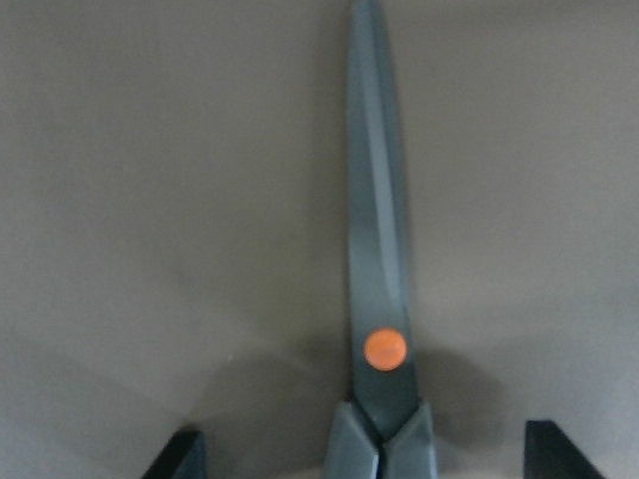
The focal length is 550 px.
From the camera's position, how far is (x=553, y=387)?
0.471 feet

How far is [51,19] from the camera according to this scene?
116 mm

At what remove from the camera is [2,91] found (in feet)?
0.384

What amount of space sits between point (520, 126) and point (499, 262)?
33mm

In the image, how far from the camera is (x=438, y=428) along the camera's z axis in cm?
14.3

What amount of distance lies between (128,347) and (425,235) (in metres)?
0.075

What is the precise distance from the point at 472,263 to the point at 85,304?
0.302ft

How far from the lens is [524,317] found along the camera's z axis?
0.139m

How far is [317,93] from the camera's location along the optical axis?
12.4 cm

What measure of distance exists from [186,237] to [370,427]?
6.4 centimetres

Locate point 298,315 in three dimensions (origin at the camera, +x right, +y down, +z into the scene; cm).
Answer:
(-0.5, 1.8, 13.3)

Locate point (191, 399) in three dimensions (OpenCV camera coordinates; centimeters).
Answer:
(-3.1, 3.9, 13.4)

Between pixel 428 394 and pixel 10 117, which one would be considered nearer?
pixel 10 117

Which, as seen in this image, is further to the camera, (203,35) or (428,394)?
(428,394)

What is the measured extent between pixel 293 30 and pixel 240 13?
0.039 ft

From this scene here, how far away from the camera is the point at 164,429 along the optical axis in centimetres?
13.5

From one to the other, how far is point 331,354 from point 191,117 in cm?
6.5

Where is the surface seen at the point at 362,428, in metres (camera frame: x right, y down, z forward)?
(0.010, 0.045, 0.133)

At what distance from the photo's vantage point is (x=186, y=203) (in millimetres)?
125

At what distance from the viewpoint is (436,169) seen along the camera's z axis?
0.426 feet

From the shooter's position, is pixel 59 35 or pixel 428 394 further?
pixel 428 394
